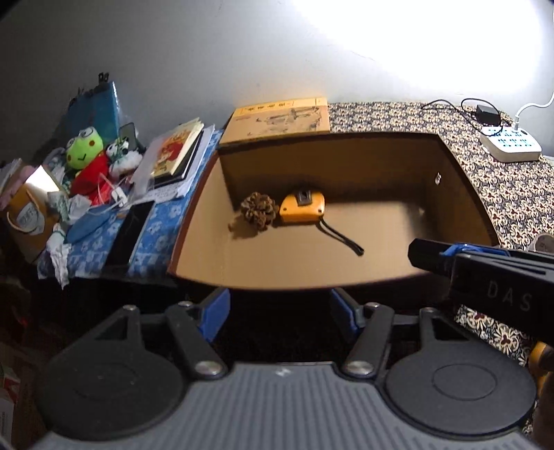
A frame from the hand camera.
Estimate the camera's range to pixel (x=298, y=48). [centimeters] Roughly 51.0 cm.
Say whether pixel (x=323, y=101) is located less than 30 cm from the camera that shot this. no
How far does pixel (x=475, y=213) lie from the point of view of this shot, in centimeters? Approximately 21.3 cm.
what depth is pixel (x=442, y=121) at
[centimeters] Depth: 49.1 cm.
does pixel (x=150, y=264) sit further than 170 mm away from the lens yes
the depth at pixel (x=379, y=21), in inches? Its depth is about 16.7 in.
